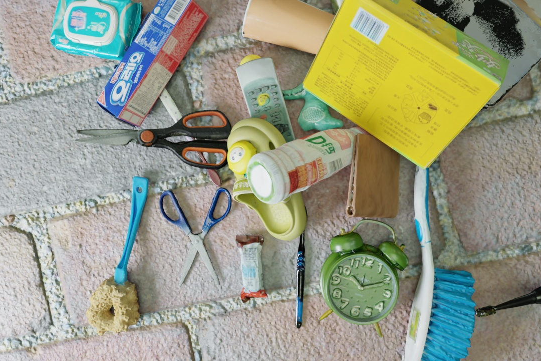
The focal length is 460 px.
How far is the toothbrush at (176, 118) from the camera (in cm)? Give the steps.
Opposite edges: (161, 91), (220, 185)
Physical size across the view ~ 17.3 cm
Size in the image = sqrt((220 - 161)**2 + (185 - 91)**2) = 111 px
Distance = focal length * physical size / size in the image = 460 * 17.3 / 111 = 71.7 cm
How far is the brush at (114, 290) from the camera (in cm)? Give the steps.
Opposite edges: (133, 176), (122, 331)
Physical size across the view ~ 24.3 cm
Size in the image = sqrt((133 - 122)**2 + (331 - 176)**2) = 155 px
Distance = focal length * physical size / size in the image = 460 * 24.3 / 155 = 72.1 cm
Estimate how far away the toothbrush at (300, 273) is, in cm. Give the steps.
Opposite edges: (301, 233), (300, 327)
Physical size across the view ~ 14.3 cm
Size in the image = sqrt((301 - 300)**2 + (327 - 233)**2) = 94 px
Distance = focal length * physical size / size in the image = 460 * 14.3 / 94 = 70.0 cm
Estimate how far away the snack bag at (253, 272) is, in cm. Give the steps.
Opposite edges: (244, 234), (248, 300)
Physical size across the view ~ 10.0 cm
Size in the image = sqrt((248 - 244)**2 + (300 - 234)**2) = 66 px
Distance = focal length * physical size / size in the image = 460 * 10.0 / 66 = 69.7 cm
